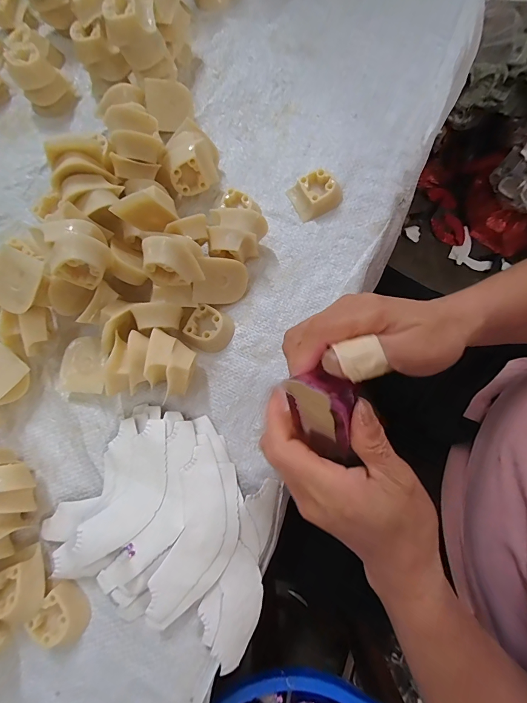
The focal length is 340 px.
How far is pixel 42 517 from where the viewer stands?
27.0 centimetres

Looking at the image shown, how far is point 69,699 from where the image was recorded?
0.241 meters

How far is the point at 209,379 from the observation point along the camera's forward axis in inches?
11.37

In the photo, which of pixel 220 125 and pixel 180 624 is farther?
pixel 220 125

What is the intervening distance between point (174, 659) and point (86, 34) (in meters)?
0.548

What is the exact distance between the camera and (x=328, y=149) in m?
0.327

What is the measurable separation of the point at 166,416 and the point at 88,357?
0.275 feet

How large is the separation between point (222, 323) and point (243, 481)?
0.422 ft

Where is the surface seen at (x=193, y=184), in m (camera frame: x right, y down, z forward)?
(-0.064, -0.152, 0.306)

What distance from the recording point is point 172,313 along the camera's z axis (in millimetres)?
271

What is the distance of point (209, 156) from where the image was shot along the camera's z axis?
29.8 centimetres

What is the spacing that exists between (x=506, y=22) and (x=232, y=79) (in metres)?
0.830

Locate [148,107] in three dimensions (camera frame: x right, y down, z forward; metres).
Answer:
(-0.109, -0.230, 0.317)

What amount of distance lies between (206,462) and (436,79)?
42.2 cm

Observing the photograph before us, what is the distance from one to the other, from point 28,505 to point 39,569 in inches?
1.89

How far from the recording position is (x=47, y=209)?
0.283 meters

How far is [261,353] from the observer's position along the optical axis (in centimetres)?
29.0

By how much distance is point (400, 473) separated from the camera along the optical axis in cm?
18.4

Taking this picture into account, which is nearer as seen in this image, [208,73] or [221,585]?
[221,585]

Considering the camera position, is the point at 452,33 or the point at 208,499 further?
the point at 452,33

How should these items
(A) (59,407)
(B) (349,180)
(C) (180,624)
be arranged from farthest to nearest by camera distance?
(B) (349,180) > (A) (59,407) > (C) (180,624)

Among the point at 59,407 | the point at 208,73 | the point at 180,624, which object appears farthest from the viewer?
the point at 208,73

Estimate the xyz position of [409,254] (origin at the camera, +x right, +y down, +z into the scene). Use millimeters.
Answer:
(458, -305, 1058)
